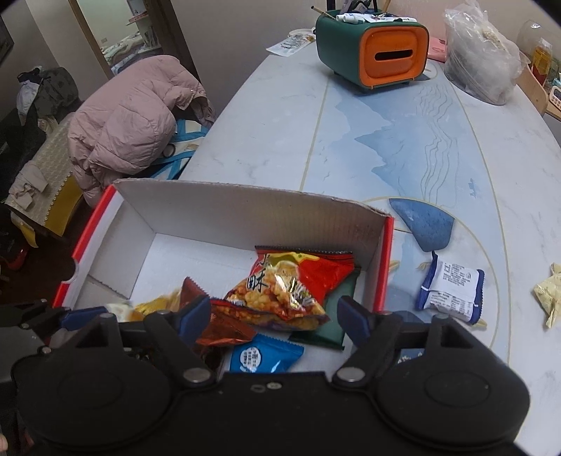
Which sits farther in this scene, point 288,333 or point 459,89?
point 459,89

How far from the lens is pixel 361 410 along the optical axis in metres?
0.045

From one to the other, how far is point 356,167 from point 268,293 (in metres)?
0.228

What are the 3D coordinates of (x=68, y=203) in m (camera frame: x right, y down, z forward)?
(-1.307, -0.223, 1.250)

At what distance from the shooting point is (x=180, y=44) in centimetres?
187.2

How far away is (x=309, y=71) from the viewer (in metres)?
0.487

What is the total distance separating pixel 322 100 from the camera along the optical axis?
16.60 inches

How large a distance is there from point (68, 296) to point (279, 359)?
0.214 metres

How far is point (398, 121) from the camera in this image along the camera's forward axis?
0.373 m

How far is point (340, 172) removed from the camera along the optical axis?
13.18 inches

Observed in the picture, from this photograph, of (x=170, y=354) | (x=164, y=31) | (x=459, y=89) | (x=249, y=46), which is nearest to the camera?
(x=170, y=354)

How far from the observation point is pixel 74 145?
2.152ft

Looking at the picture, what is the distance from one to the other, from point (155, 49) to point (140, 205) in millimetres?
2867

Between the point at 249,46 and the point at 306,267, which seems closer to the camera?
the point at 306,267

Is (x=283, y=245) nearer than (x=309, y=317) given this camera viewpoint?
No

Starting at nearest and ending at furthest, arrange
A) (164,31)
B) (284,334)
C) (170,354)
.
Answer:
(170,354) < (284,334) < (164,31)

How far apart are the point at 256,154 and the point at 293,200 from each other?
0.204 metres

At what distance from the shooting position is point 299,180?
339mm

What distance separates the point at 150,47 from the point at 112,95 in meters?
2.264

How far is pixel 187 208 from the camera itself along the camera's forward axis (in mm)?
251

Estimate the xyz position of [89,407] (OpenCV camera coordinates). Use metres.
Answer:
(-0.040, 0.036, 0.037)

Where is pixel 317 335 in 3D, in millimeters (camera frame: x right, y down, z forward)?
(39, 89, 229)

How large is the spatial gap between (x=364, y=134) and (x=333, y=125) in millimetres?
52
